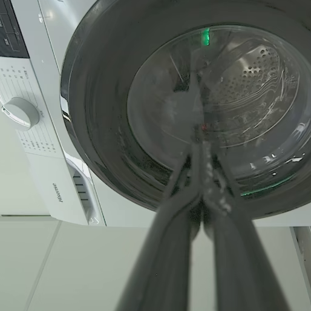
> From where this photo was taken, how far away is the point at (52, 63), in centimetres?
47.1 centimetres
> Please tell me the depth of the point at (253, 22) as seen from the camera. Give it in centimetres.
34.1 centimetres
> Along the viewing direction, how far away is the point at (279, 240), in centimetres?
148.4 centimetres
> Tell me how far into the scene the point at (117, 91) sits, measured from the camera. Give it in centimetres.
43.2 centimetres
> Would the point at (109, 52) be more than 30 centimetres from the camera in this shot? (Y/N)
Y
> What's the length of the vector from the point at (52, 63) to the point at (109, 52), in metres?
0.136 metres
